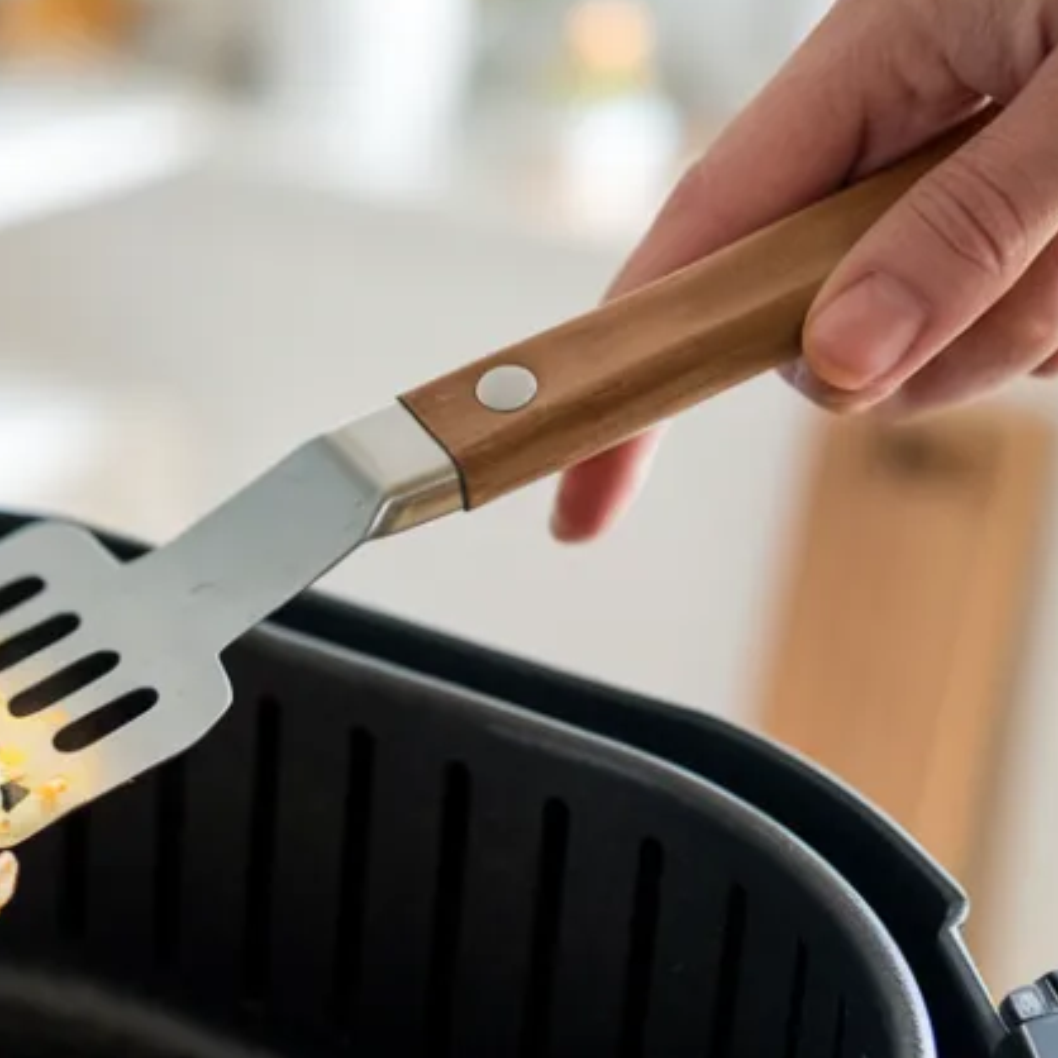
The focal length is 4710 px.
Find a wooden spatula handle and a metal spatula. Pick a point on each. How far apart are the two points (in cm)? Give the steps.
Wooden spatula handle: pixel (654, 345), depth ≈ 54.2 cm
Metal spatula: pixel (350, 489), depth ≈ 54.0 cm
Difference in the image plane ≈ 3.9 cm
Depth difference = 54.2 − 54.0 = 0.2 cm
Distance = √(difference in the image plane² + depth difference²) = √(3.9² + 0.2²) = 3.9 cm
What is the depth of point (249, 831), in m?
0.615
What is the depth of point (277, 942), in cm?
62.1
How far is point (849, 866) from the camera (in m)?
0.552
